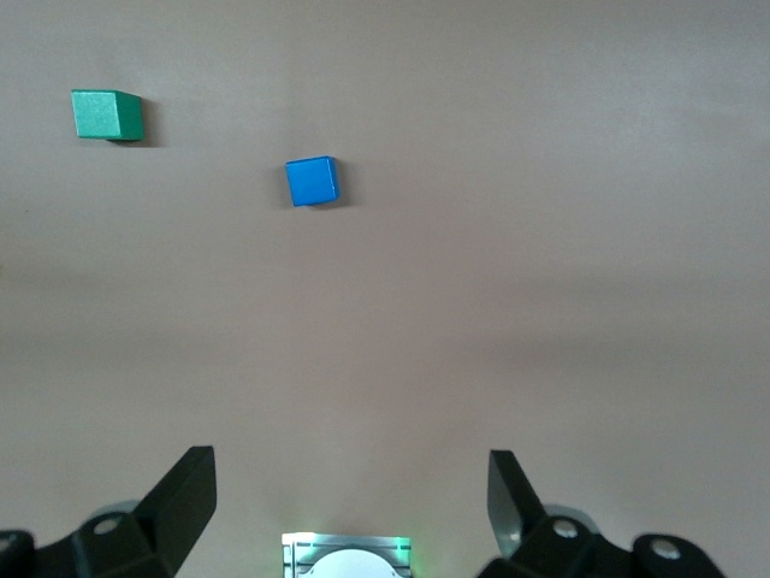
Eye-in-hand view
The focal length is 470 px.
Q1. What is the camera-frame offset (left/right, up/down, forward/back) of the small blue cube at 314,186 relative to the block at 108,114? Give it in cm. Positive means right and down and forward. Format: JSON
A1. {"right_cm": 21.9, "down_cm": 7.2, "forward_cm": 2.4}

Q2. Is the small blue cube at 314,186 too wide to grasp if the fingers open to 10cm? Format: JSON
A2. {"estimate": false}

